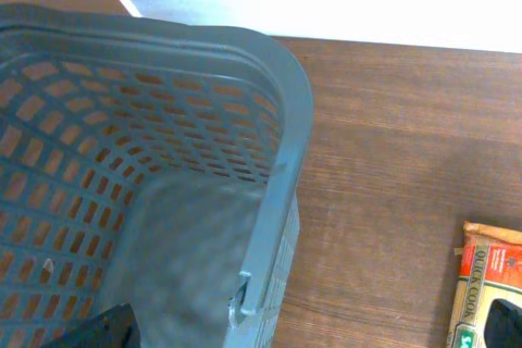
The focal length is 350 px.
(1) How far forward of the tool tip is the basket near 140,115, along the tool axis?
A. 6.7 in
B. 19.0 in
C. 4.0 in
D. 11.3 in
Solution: D. 11.3 in
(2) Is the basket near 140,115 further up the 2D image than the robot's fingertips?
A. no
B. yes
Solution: B. yes
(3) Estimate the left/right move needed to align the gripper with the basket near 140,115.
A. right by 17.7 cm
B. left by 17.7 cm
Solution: B. left by 17.7 cm
